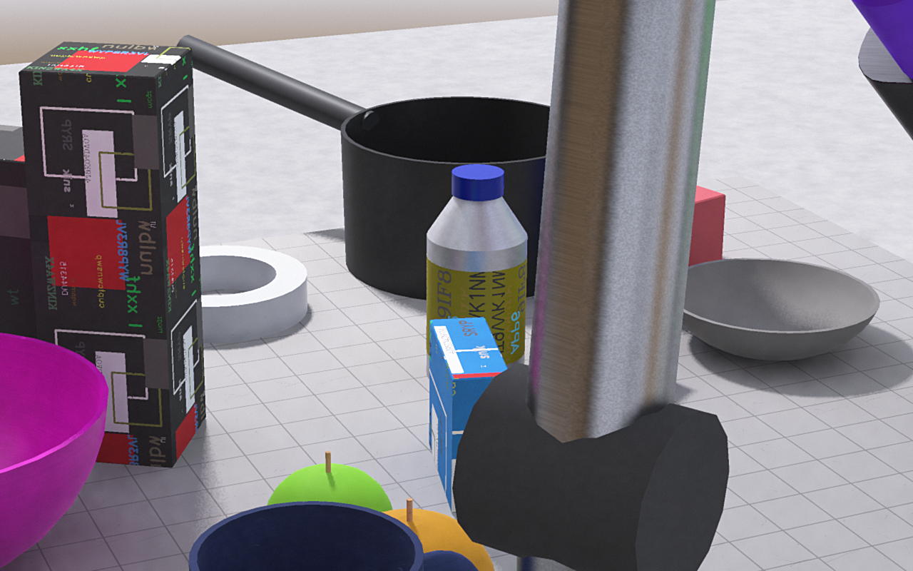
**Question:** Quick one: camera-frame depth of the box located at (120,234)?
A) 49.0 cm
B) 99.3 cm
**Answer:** B

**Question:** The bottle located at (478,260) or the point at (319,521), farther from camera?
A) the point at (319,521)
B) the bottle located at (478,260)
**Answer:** B

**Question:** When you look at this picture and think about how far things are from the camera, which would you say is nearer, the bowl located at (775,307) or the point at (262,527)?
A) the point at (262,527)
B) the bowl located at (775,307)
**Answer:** A

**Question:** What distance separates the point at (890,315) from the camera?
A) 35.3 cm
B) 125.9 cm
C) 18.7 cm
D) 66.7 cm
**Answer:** B

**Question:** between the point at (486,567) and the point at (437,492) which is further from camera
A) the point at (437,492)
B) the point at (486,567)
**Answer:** A

